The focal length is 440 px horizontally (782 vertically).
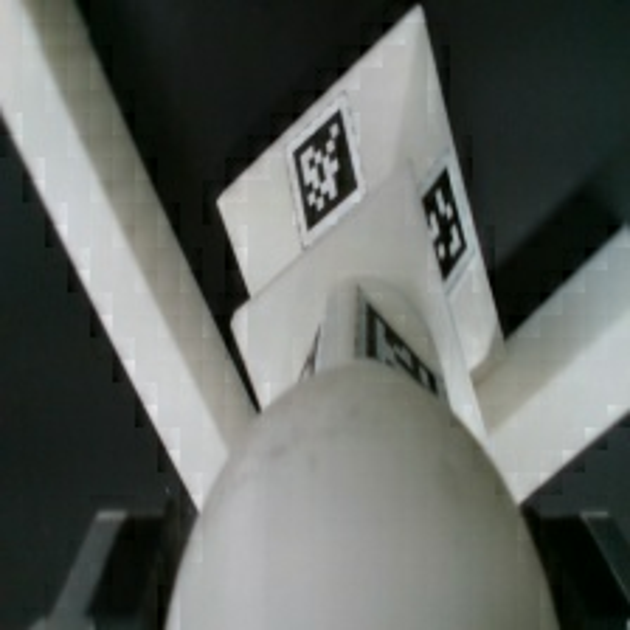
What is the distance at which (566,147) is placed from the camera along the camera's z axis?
16.9 centimetres

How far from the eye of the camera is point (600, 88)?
164 mm

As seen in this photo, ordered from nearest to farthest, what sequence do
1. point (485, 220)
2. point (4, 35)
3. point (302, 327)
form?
point (302, 327)
point (4, 35)
point (485, 220)

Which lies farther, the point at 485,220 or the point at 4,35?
the point at 485,220

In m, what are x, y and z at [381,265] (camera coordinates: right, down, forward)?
(0.016, -0.007, 0.117)

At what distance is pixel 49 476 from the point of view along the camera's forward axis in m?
0.221

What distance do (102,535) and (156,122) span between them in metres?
0.113

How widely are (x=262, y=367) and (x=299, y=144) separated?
6.0 centimetres

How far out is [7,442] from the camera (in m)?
0.218

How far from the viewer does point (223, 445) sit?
17.7cm

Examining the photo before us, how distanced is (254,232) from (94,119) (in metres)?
0.061

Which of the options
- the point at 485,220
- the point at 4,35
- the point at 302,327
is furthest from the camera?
the point at 485,220

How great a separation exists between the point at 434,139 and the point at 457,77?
20 mm

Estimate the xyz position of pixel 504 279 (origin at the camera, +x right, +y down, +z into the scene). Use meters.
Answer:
(0.076, -0.007, 0.182)

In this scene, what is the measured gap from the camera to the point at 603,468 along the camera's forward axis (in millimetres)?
196

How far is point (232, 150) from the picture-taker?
0.180m

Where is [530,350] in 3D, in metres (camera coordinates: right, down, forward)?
(0.082, 0.009, 0.174)

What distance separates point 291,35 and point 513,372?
0.112m

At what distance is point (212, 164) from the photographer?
0.182 metres

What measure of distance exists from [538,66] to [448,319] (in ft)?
0.271

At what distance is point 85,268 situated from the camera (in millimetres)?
162

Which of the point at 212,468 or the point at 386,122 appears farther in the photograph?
the point at 212,468
